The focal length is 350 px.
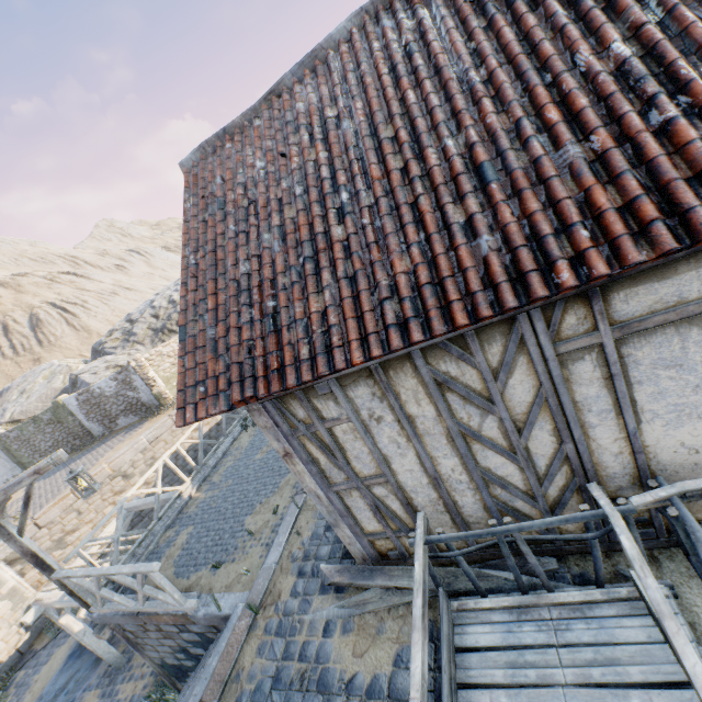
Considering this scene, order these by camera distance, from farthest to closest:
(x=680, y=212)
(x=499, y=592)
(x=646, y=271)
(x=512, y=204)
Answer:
1. (x=499, y=592)
2. (x=512, y=204)
3. (x=646, y=271)
4. (x=680, y=212)

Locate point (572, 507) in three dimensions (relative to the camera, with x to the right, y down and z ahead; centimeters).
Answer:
(219, 155, 348)

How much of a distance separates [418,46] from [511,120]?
5.47 ft

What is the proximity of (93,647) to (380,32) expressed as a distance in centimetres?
1461

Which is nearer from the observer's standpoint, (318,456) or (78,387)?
(318,456)

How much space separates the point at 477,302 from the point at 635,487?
236 centimetres

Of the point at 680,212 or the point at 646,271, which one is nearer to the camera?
the point at 680,212

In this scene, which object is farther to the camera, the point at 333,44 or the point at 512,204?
the point at 333,44

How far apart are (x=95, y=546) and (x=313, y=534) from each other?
27.4ft

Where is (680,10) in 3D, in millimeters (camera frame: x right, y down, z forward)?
(2320, -2397, 2471)

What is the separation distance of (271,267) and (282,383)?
1.41 m

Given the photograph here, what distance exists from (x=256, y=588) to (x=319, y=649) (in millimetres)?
1607

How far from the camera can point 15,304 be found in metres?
51.2

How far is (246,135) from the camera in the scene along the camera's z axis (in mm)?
5027

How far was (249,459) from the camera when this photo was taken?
30.5 feet

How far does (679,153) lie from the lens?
228 centimetres

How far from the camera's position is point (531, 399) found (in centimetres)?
304

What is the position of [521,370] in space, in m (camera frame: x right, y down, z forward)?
(1.43, 0.16, 2.93)

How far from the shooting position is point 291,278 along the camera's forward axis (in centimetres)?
376

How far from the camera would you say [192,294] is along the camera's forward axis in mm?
4652

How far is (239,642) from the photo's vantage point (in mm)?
4695

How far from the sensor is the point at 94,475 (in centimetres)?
1496

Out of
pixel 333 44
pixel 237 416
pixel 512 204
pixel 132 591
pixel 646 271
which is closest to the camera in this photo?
pixel 646 271
